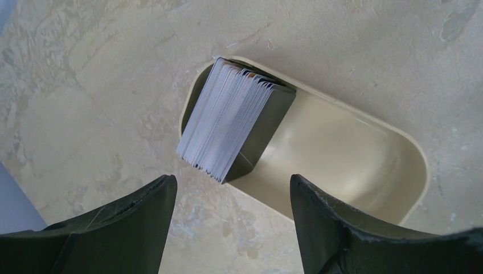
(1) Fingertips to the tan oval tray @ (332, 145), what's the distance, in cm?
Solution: 10.9 cm
